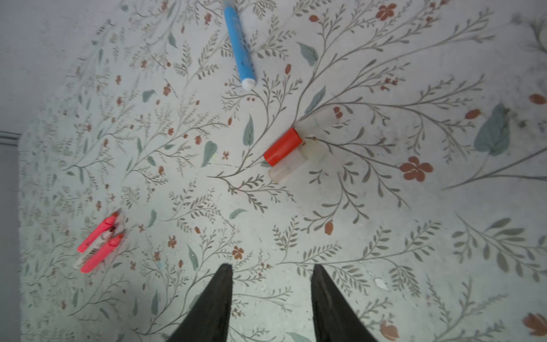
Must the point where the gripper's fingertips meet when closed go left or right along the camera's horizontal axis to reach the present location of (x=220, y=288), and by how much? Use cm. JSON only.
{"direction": "left", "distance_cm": 1.9}

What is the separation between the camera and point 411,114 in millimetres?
149

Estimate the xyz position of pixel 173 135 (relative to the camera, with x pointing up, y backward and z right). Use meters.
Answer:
(0.041, -0.267, -0.137)

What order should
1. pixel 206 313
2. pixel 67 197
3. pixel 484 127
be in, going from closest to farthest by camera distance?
pixel 206 313, pixel 484 127, pixel 67 197

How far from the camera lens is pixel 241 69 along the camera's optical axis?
20.7cm

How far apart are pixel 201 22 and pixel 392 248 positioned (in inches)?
12.91

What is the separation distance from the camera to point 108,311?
0.301m

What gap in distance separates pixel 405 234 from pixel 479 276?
0.146 ft

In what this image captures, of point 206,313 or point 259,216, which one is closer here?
point 206,313

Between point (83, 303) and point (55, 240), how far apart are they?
16.4 cm

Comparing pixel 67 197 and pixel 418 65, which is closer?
pixel 418 65

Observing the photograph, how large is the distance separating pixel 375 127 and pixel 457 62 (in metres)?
0.067

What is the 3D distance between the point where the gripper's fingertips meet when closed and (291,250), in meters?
0.093

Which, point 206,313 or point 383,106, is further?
point 383,106

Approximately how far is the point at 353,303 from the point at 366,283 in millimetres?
19

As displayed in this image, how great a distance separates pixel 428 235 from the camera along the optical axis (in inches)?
5.46

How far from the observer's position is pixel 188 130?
255 mm

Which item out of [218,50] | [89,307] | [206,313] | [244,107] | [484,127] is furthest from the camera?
[89,307]

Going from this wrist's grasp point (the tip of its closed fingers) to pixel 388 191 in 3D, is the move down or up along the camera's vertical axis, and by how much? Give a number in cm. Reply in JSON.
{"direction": "up", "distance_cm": 3.2}

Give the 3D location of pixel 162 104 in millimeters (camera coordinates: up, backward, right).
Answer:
(86, -283, -162)

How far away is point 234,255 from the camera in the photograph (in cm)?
20.9

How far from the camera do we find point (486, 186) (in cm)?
12.8

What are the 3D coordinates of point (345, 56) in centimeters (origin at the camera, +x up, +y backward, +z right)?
(9.4, -17.4, 6.7)

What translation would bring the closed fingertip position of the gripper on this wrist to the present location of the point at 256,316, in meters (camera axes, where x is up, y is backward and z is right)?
(-0.091, -0.098, -0.015)

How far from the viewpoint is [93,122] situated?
371mm

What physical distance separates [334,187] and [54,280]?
1.903ft

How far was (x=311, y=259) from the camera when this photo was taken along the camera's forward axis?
173mm
